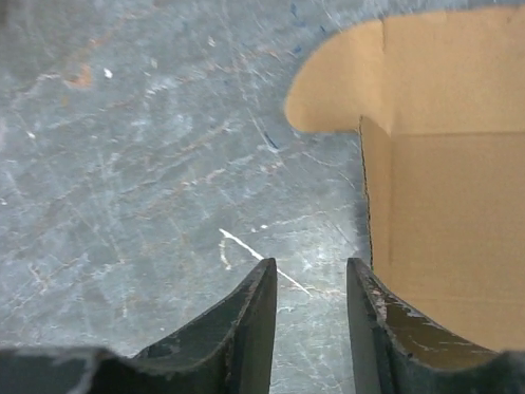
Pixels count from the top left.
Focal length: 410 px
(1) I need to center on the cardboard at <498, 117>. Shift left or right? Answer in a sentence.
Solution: With respect to the fingers, the cardboard at <498, 117> is located on the right.
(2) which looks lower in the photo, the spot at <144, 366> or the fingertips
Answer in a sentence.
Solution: The spot at <144, 366> is lower in the photo.
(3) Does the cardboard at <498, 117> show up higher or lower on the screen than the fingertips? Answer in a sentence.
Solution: The cardboard at <498, 117> is higher in the photo.
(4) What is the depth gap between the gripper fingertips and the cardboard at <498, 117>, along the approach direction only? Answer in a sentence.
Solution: Moving straight along its axis, the tool tip reaches the level of the cardboard at <498, 117> after 88 mm.
